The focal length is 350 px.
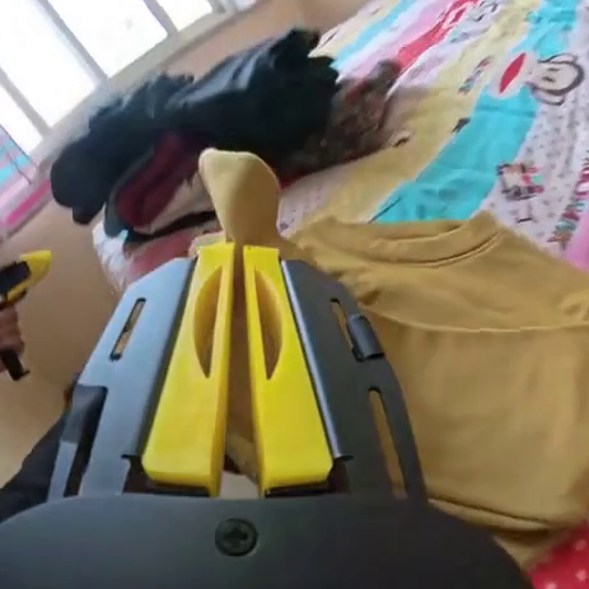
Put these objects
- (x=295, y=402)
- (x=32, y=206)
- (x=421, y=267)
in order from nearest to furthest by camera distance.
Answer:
1. (x=295, y=402)
2. (x=421, y=267)
3. (x=32, y=206)

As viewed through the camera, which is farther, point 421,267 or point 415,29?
point 415,29

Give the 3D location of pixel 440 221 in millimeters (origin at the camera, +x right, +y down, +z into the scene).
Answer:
(177, -83, 406)

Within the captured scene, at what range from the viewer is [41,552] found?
3.8 centimetres

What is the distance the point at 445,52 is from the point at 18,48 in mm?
1839

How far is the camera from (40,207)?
3.983 ft

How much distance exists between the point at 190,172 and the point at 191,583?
72.7cm

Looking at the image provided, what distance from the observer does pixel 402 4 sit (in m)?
1.23

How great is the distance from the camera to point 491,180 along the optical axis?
43.8 cm

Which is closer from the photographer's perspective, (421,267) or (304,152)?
(421,267)

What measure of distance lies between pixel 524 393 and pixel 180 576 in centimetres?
30.2

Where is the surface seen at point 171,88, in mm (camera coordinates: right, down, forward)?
(-256, -445, 656)

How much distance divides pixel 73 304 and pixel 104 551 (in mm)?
1815

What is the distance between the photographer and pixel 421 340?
33.7cm

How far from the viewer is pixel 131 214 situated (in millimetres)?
713

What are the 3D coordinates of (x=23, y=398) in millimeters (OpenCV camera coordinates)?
(-1220, 514, 1300)

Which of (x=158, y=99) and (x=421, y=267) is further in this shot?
(x=158, y=99)

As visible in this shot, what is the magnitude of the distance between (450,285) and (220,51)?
1.85 metres

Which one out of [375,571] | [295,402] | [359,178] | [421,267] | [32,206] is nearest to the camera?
[375,571]

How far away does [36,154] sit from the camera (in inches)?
50.75

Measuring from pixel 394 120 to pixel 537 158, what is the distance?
29.3 cm

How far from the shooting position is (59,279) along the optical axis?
1438 millimetres

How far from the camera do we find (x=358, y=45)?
1107 millimetres
